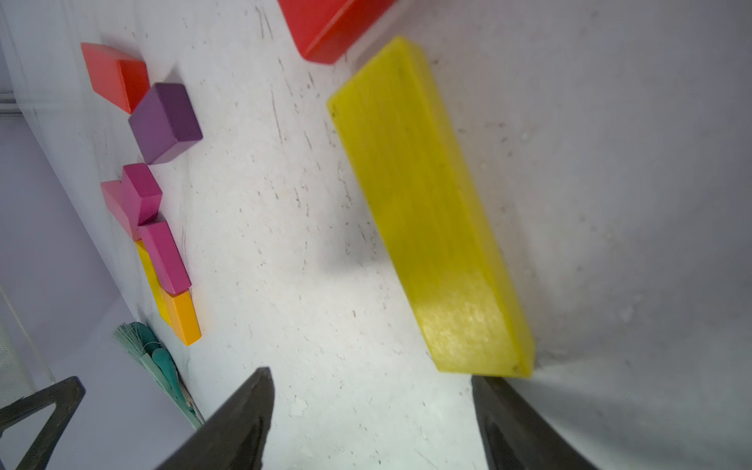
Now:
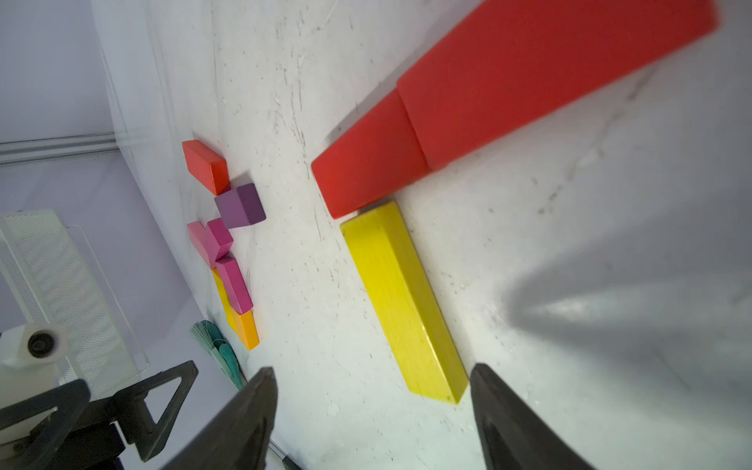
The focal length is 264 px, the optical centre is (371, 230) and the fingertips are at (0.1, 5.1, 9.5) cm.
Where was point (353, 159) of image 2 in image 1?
out of view
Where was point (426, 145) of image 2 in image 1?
out of view
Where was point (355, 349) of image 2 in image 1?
[330, 311]
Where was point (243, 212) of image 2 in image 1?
[167, 123]
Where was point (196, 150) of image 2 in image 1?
[100, 50]
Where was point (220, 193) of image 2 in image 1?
[135, 106]
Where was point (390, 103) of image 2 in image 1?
out of view
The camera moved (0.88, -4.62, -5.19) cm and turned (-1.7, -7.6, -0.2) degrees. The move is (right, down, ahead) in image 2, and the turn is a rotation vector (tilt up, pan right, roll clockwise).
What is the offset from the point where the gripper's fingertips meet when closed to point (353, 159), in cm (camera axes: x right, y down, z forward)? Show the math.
In image 1: out of view, so can't triangulate
Estimated depth ≈ 11.0 cm
Right of the camera ≈ -0.8 cm
Down from the camera ≈ -2.8 cm
Offset = (right, down, depth) − fingertips = (-0.8, -2.8, 11.0) − (0.1, 5.1, 9.5) = (-0.9, -7.9, 1.5) cm
Between the fingers? no
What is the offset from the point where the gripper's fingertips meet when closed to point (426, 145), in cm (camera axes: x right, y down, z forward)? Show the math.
In image 1: out of view, so can't triangulate
Estimated depth ≈ 8.6 cm
Right of the camera ≈ 1.8 cm
Down from the camera ≈ -2.6 cm
Offset = (right, down, depth) − fingertips = (1.8, -2.6, 8.6) − (0.1, 5.1, 9.5) = (1.7, -7.7, -0.9) cm
Between the fingers? no
